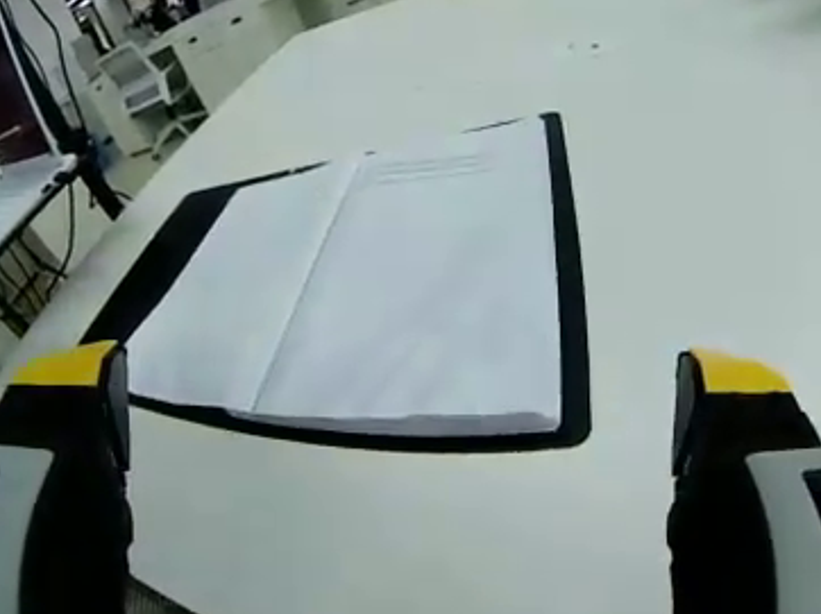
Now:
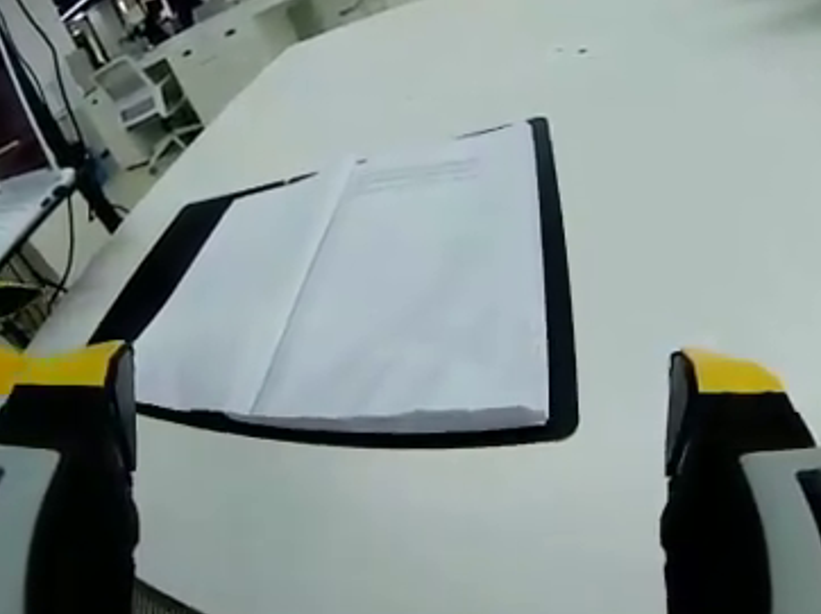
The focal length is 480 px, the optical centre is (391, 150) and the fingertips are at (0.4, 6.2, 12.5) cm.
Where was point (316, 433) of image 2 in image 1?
[320, 434]
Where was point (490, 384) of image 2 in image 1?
[501, 386]
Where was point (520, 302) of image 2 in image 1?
[532, 301]
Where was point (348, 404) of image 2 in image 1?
[353, 404]
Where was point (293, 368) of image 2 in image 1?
[297, 365]
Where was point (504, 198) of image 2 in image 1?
[516, 194]
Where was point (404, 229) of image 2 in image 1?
[414, 224]
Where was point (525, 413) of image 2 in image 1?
[536, 419]
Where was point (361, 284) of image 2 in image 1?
[369, 280]
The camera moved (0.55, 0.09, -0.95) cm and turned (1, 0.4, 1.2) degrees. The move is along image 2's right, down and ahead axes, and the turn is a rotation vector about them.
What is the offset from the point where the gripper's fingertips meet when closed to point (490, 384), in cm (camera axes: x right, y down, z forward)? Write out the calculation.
Match in image 1: (501, 386)
Lens distortion: too large to triangulate
Depth by eye ≈ 22.9 cm
Right of the camera ≈ 5.3 cm
Down from the camera ≈ 12.4 cm
From the fingertips = (right, down, depth) - fingertips = (5.3, 12.4, 22.9) - (0.4, 6.2, 12.5) = (4.9, 6.2, 10.4) cm
Is that point where the fingertips would close? no
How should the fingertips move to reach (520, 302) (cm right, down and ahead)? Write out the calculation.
Match in image 1: (532, 301)
Lens distortion: too large to triangulate
Depth by eye ≈ 27.2 cm
Right of the camera ≈ 7.8 cm
Down from the camera ≈ 9.2 cm
From the fingertips = (right, down, depth) - fingertips = (7.8, 9.2, 27.2) - (0.4, 6.2, 12.5) = (7.4, 3.0, 14.7) cm
Is that point where the fingertips would close? no
